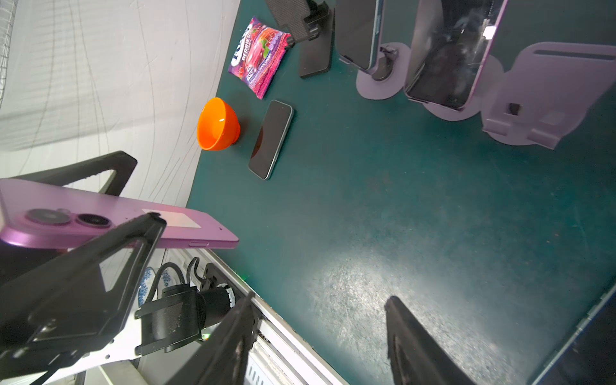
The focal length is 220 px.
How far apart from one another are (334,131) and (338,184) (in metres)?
0.086

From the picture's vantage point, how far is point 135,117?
0.512 meters

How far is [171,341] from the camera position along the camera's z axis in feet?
1.069

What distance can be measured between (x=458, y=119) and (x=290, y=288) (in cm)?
35.0

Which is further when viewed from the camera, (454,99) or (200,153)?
(200,153)

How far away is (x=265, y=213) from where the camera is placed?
0.436 m

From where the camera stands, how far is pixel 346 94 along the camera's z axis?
0.364 m

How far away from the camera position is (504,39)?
25.3cm

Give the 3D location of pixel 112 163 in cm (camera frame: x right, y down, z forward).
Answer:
(-15.9, -1.6, 16.6)

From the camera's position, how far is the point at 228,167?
0.528 m

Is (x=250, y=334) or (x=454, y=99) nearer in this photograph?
(x=250, y=334)

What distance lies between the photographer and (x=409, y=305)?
274mm

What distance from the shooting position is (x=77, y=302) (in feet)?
0.413

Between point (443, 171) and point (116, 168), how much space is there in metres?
0.331

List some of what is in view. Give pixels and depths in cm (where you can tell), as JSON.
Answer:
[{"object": "purple phone", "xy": [116, 220]}, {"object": "mat", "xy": [359, 192], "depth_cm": 32.9}]

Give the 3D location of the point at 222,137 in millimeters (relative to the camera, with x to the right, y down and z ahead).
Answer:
(-205, -96, 459)

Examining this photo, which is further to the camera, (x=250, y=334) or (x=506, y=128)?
(x=506, y=128)

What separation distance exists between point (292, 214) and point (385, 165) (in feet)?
0.604
